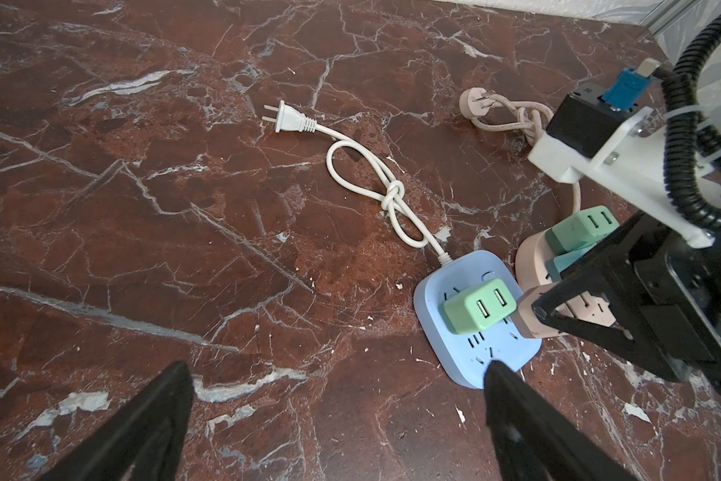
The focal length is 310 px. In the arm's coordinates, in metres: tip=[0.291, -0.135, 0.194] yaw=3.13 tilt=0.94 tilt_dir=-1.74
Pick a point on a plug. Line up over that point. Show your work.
Plug: pixel (483, 303)
Going straight down, the gripper lands at: (289, 375)
Gap right in the picture ≈ 0.137 m
Gap up in the picture ≈ 0.044 m
Picture right, in the arm's axes = (cos(yaw), sin(yaw)) = (cos(3.13), sin(3.13)) = (-1.000, 0.012)
Picture up, in the arm's axes = (-sin(yaw), cos(yaw)) = (-0.012, -1.000)
Move = gap right * picture right + gap up * picture up = 0.137 * (-1.000, 0.012) + 0.044 * (-0.012, -1.000) = (-0.138, -0.042) m
Goal = tip + move = (0.291, -0.135) + (-0.138, -0.042) = (0.153, -0.177) m
Distance to move = sqrt((-0.138)^2 + (-0.042)^2) = 0.144 m
Lined up before moving (within 0.02 m)? 0.144 >= 0.02, so no
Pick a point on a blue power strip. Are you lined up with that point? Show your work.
Blue power strip: pixel (464, 353)
Going straight down, the gripper lands at: (289, 375)
Gap right in the picture ≈ 0.144 m
Gap up in the picture ≈ 0.014 m
Picture right, in the arm's axes = (cos(yaw), sin(yaw)) = (cos(3.13), sin(3.13)) = (-1.000, 0.012)
Picture up, in the arm's axes = (-sin(yaw), cos(yaw)) = (-0.012, -1.000)
Move = gap right * picture right + gap up * picture up = 0.144 * (-1.000, 0.012) + 0.014 * (-0.012, -1.000) = (-0.144, -0.012) m
Goal = tip + move = (0.291, -0.135) + (-0.144, -0.012) = (0.147, -0.147) m
Distance to move = sqrt((-0.144)^2 + (-0.012)^2) = 0.144 m
Lined up (within 0.02 m)? 0.144 >= 0.02, so no
